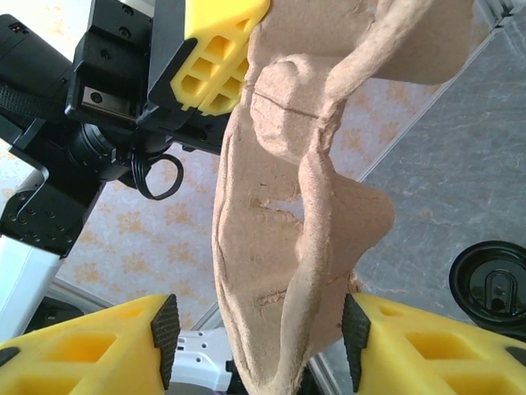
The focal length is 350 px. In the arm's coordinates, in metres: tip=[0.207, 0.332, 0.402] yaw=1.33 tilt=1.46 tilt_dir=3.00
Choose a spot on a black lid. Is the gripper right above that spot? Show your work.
Black lid: pixel (496, 275)
Going straight down, the gripper lands at: (261, 309)
Error right in the image ≈ 0.035 m
Error up in the image ≈ 0.193 m
Image right, in the arm's axes = (cos(yaw), sin(yaw)) = (cos(1.33), sin(1.33)) = (0.238, 0.971)
Image up, in the arm's axes = (-sin(yaw), cos(yaw)) = (-0.971, 0.238)
Move = error right × image right + error up × image up = 0.035 × (0.238, 0.971) + 0.193 × (-0.971, 0.238) = (-0.179, 0.080) m
Goal = tip + move = (0.207, 0.332) + (-0.179, 0.080) = (0.028, 0.412) m
Distance to move = √((-0.179)² + 0.080²) = 0.196 m
Lined up (within 0.02 m)? 0.196 ≥ 0.02, so no
